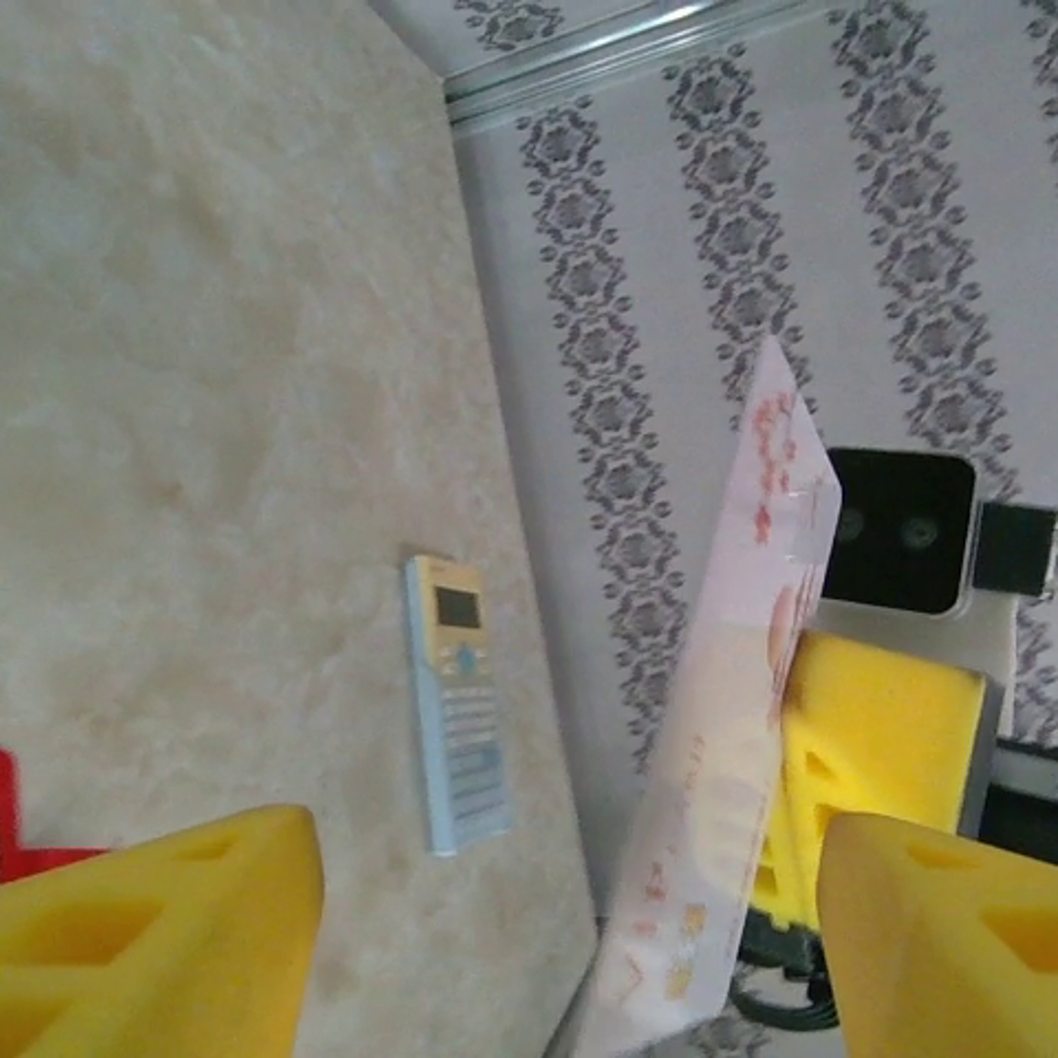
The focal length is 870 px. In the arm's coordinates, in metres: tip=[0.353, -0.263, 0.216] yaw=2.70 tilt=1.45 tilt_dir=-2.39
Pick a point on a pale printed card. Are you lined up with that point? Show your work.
Pale printed card: at (743, 706)
Going straight down, the gripper lands: left of the image
Error right in the image ≈ 0.023 m
Error up in the image ≈ 0.028 m
Image right, in the arm's axes = (cos(yaw), sin(yaw)) = (cos(2.70), sin(2.70)) = (-0.904, 0.427)
Image up, in the arm's axes = (-sin(yaw), cos(yaw)) = (-0.427, -0.904)
Move = error right * image right + error up * image up = 0.023 * (-0.904, 0.427) + 0.028 * (-0.427, -0.904) = (-0.033, -0.015) m
Target = tip + move = (0.353, -0.263) + (-0.033, -0.015) = (0.320, -0.278) m
Length of the move = sqrt((-0.033)^2 + (-0.015)^2) = 0.036 m
Lined up (within 0.02 m)? 0.036 >= 0.02, so no
